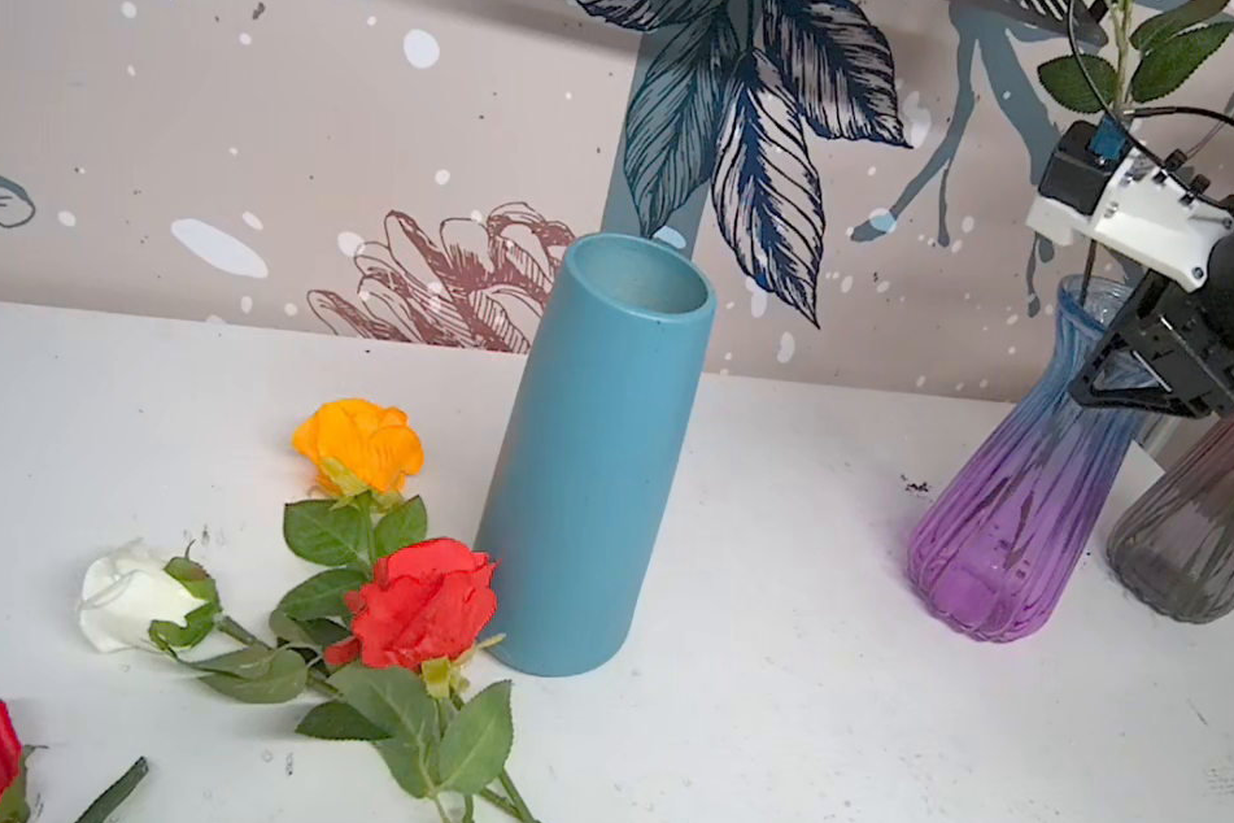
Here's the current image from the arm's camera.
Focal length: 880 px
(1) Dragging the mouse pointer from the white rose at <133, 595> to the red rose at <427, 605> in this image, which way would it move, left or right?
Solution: right
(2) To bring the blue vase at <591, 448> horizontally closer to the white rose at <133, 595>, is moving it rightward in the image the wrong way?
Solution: yes
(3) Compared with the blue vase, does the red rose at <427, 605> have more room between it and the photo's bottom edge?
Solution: no
